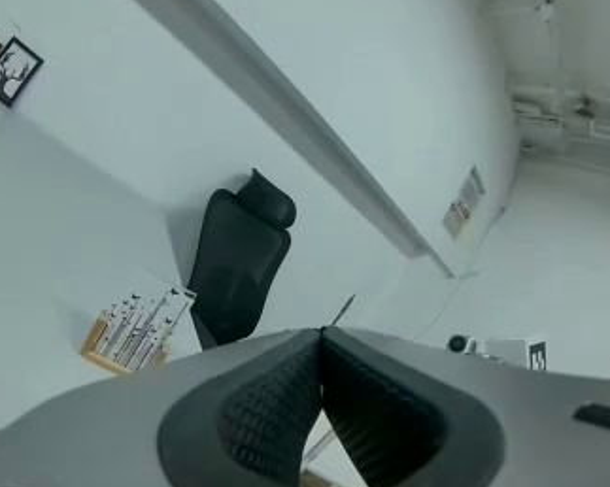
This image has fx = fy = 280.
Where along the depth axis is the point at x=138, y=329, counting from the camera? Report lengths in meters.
0.35 m

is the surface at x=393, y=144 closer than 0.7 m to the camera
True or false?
False

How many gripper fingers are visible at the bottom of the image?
Two

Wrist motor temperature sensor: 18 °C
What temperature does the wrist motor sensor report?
18 °C

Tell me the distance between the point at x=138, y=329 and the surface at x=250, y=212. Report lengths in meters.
0.84 m

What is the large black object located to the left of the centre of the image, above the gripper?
An office chair with a headrest

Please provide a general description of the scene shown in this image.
The image shows a tilted, wide-angle view of a pale indoor room with plain walls and some pipes or fixtures near the ceiling. Furniture and a few decorative items are visible along the walls. The dark, textured fingers of a gripper extend into the view from the bottom.

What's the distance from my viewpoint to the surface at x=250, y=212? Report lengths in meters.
1.16 m

